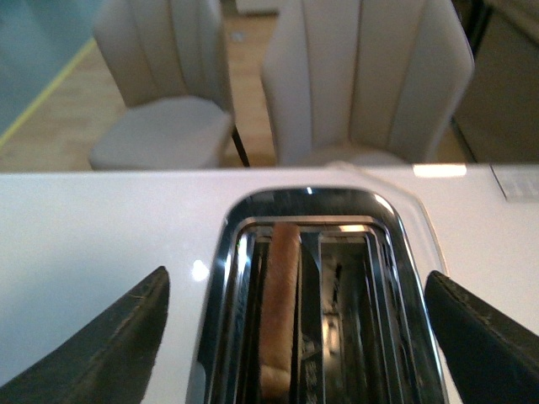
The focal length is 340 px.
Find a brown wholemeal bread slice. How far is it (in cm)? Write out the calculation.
Location: (280, 304)
Edges: (261, 310), (294, 313)
Span in the image = √((294 − 261)² + (313 − 310)²) = 33 px
Actual span ≈ 1.9 cm
Depth = focal length × actual span ÷ span in the image = 340 × 1.9 ÷ 33 = 19.6 cm
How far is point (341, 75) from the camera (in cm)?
89.9
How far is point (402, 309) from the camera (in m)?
0.221
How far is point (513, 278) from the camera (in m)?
0.427
